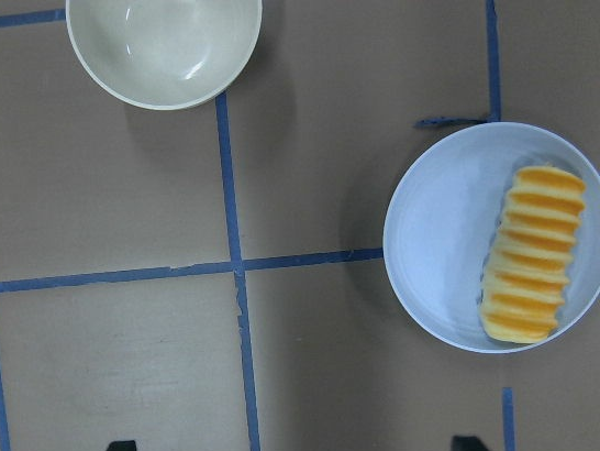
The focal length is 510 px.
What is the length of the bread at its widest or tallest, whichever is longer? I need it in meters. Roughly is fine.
0.15

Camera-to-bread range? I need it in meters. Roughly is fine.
0.43

